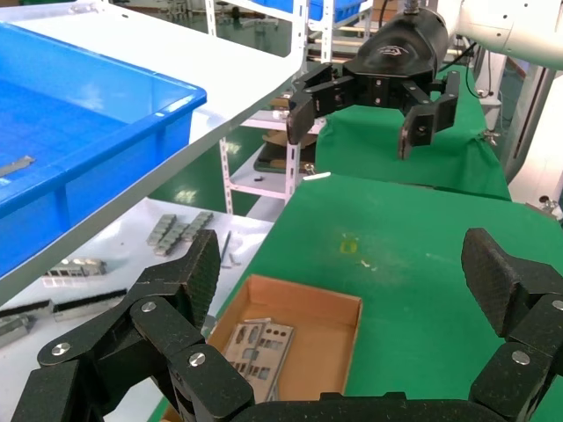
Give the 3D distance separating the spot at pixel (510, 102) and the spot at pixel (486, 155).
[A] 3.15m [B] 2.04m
[A]
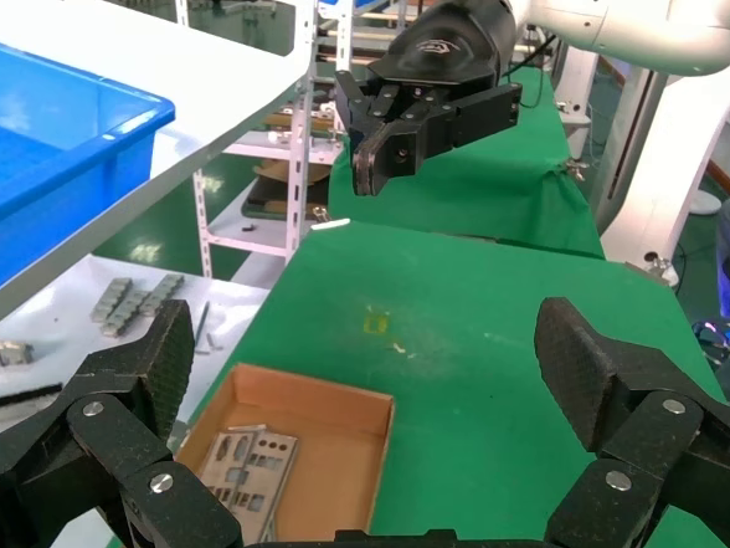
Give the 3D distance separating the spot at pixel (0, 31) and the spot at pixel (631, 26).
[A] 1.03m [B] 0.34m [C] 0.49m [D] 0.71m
[D]
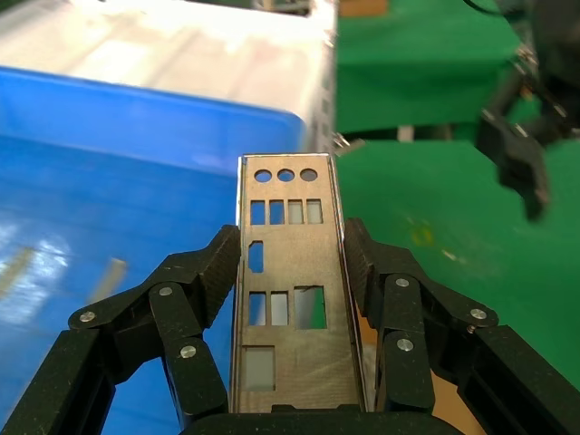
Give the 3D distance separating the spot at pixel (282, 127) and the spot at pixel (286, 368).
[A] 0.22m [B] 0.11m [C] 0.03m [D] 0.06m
[A]
